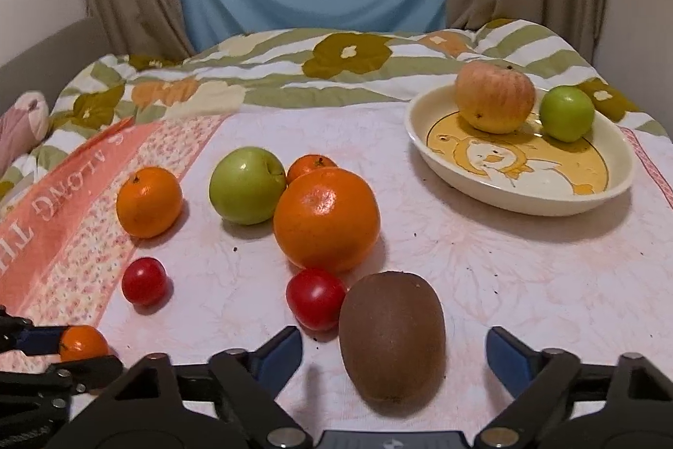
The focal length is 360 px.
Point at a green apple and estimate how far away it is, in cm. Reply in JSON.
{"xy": [247, 185], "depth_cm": 21.6}
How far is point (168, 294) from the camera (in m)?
0.204
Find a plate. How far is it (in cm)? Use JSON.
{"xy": [527, 171], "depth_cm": 27.1}
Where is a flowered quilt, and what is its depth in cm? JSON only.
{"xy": [298, 68], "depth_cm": 89.4}
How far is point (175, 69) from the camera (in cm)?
104.4
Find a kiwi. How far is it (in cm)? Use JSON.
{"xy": [392, 328], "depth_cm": 14.0}
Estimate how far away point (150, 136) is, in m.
0.356
